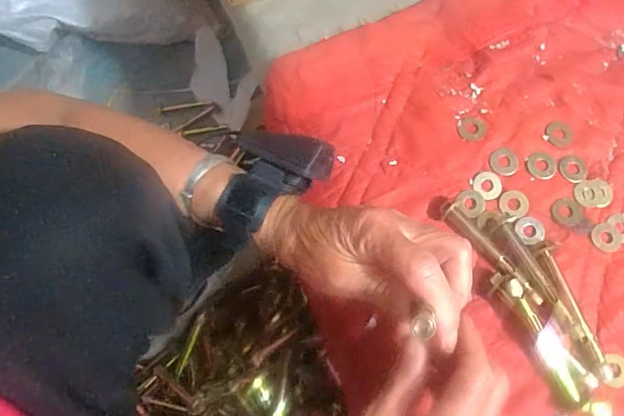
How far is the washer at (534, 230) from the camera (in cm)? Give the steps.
Edges: (514, 230), (545, 230)
Real span ~ 2.5 cm
Span in pixels = 545 - 514 = 31 px
Focal length ~ 450 px
Depth = focal length * real span / span in pixels = 450 * 2.5 / 31 = 36.3 cm
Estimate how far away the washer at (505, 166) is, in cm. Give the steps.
Edges: (489, 161), (518, 161)
Real span ~ 2.6 cm
Span in pixels = 518 - 489 = 29 px
Depth = focal length * real span / span in pixels = 450 * 2.6 / 29 = 40.3 cm
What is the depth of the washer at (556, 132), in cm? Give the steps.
Edges: (543, 134), (572, 134)
Real span ~ 2.5 cm
Span in pixels = 572 - 543 = 29 px
Depth = focal length * real span / span in pixels = 450 * 2.5 / 29 = 38.8 cm
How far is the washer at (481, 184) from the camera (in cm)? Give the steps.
Edges: (471, 185), (502, 185)
Real span ~ 2.6 cm
Span in pixels = 502 - 471 = 31 px
Depth = focal length * real span / span in pixels = 450 * 2.6 / 31 = 37.7 cm
